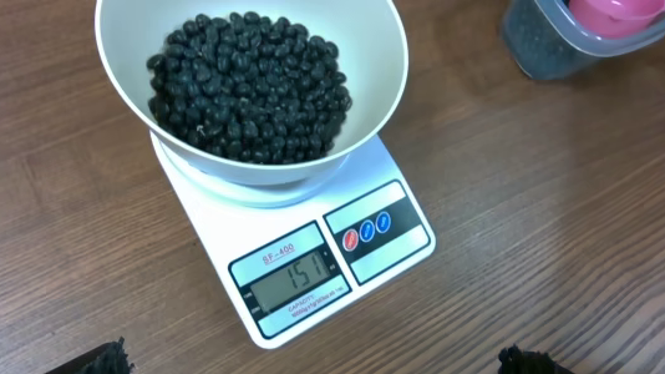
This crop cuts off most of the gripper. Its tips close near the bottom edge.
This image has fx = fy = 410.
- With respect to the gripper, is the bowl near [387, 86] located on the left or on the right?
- Right.
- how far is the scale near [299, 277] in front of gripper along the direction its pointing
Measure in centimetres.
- 15.5 cm.
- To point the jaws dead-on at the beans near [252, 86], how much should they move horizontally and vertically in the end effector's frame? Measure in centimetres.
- Left by 4.8 cm / up by 3.7 cm.
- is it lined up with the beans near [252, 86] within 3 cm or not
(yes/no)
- No.
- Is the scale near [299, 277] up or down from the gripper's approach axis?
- Down.
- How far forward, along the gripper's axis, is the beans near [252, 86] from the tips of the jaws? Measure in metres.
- 0.205 m.
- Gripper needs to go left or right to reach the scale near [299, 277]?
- Left.
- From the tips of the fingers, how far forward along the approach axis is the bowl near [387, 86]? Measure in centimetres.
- 18.2 cm.
